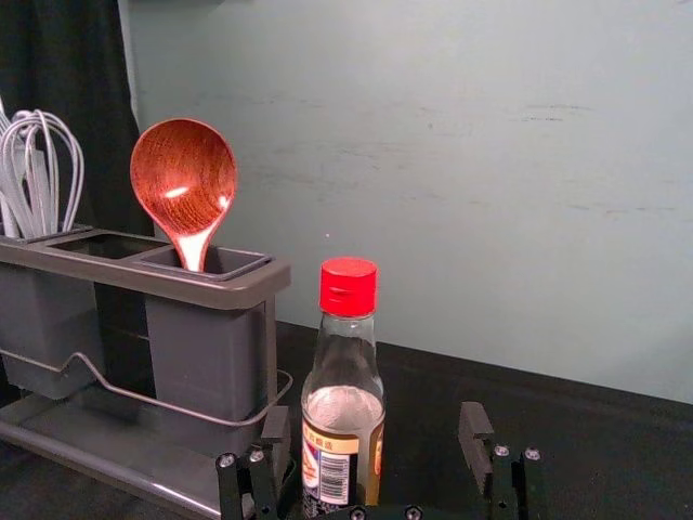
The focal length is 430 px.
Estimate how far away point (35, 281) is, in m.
0.28
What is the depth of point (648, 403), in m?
0.39
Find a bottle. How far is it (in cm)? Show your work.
Pixel: (344, 407)
Edges: (303, 387), (383, 387)
Apparent size = 383 - 303 = 80 px
Real size ≈ 4.4 cm
Depth = focal length × real size / apparent size = 430 × 4.4 / 80 = 23.7 cm
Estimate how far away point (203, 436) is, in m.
0.26
